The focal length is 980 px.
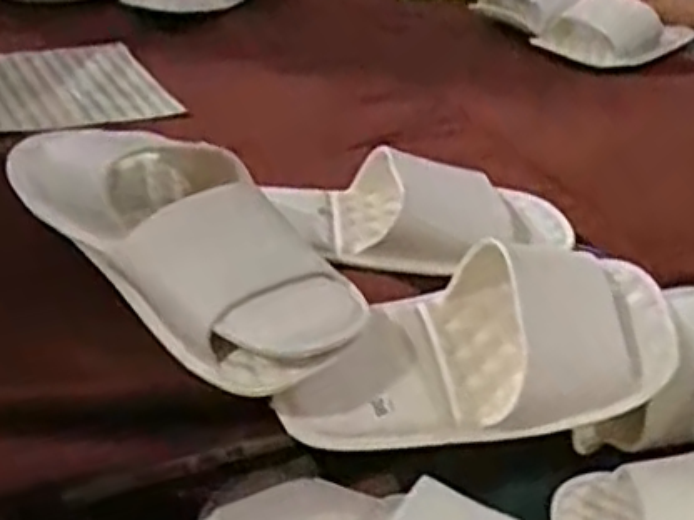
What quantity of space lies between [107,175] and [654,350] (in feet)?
1.130

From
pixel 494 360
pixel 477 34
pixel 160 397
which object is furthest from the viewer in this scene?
pixel 477 34

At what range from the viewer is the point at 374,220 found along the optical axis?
0.646 metres

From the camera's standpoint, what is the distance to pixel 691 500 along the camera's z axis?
22.61 inches

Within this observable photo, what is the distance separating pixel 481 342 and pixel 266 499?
0.498ft

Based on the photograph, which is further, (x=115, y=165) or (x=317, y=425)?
(x=115, y=165)

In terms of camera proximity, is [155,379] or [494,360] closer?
[155,379]

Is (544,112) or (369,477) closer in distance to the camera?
(369,477)

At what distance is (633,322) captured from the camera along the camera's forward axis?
0.587m

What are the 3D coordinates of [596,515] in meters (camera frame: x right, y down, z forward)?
(0.148, 0.152, 0.582)

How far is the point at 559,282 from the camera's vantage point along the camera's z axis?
0.578m

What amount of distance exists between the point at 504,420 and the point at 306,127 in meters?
0.487

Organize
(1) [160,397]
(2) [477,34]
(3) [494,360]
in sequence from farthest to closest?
1. (2) [477,34]
2. (3) [494,360]
3. (1) [160,397]

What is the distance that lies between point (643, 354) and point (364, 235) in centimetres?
19.0

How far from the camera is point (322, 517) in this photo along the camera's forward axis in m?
0.550

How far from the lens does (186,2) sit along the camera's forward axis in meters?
1.084

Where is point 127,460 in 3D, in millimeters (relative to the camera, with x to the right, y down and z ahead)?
(-119, 109, 533)

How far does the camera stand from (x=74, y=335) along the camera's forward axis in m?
0.527

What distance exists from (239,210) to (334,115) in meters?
0.432

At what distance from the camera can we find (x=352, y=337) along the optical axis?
504 mm

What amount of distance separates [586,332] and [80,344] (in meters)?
0.285

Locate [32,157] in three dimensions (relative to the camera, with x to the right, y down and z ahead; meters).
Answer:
(-0.183, -0.060, 0.570)

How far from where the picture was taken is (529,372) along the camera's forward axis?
21.58 inches
